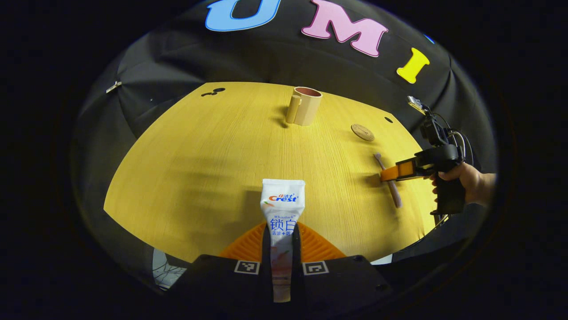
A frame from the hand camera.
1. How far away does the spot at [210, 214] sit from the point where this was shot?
It's about 197 mm away.
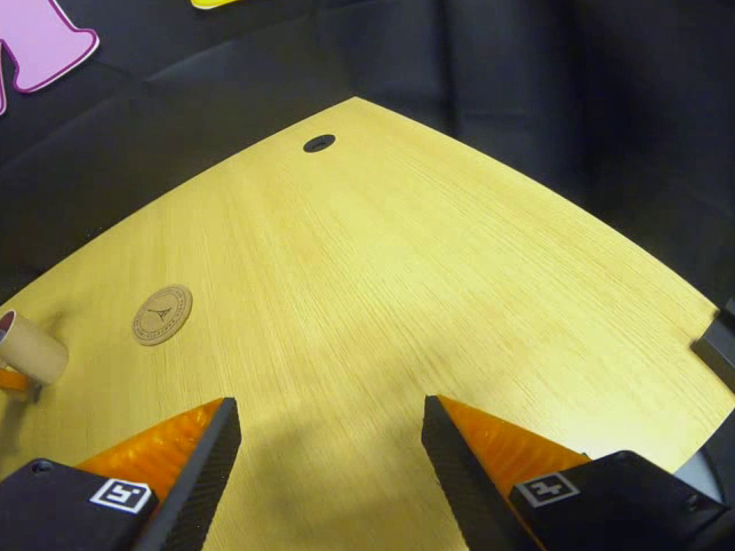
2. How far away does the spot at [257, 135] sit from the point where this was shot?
It's about 599 mm away.
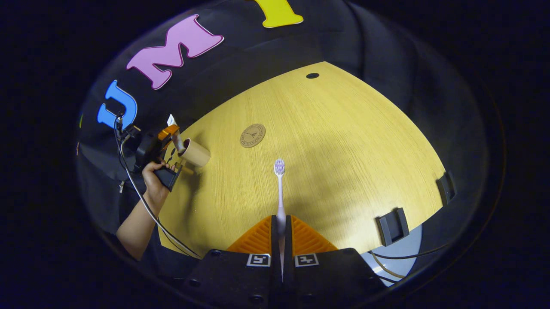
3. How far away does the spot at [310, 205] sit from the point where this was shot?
It's about 264 mm away.
